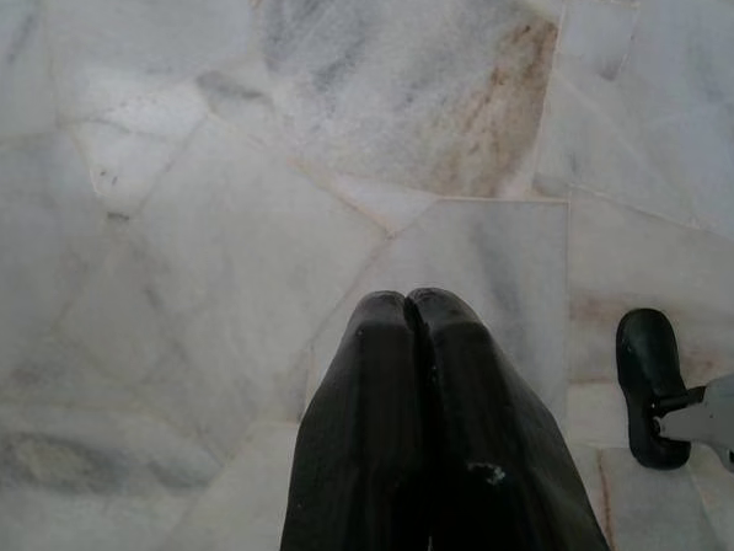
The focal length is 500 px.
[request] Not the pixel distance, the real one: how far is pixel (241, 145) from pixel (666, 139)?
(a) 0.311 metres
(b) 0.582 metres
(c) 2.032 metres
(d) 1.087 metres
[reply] b
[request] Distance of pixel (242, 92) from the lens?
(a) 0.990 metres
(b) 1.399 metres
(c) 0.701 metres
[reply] c
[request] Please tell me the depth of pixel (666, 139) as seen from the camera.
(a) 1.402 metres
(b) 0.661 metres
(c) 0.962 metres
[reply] b
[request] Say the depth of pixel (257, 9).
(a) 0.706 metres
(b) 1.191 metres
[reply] a
